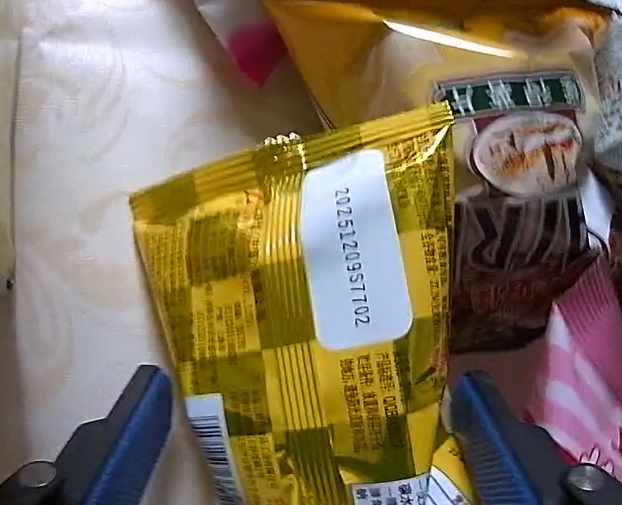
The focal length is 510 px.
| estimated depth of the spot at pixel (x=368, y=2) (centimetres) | 14 |
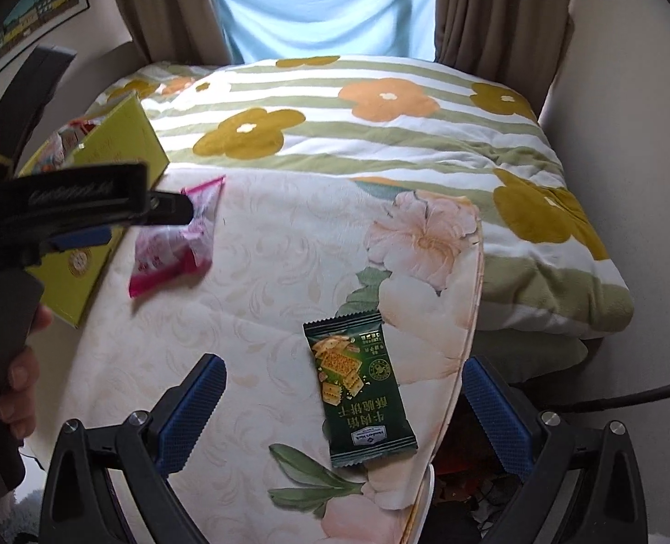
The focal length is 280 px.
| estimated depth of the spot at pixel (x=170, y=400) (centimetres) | 7 |
